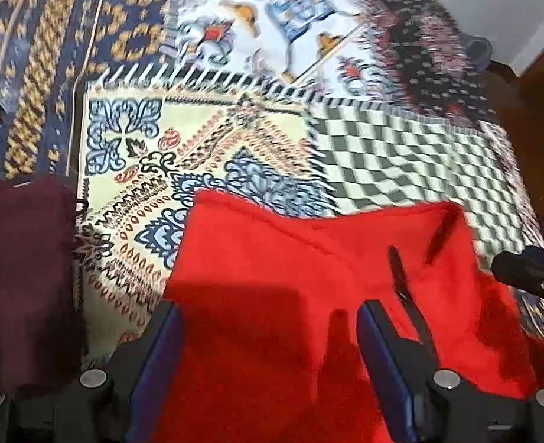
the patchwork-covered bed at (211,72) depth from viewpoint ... 22.7 cm
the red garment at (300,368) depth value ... 12.8 cm
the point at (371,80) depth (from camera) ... 30.2 cm
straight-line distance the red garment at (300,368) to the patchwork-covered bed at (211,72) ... 19.1 cm
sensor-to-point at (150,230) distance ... 18.0 cm
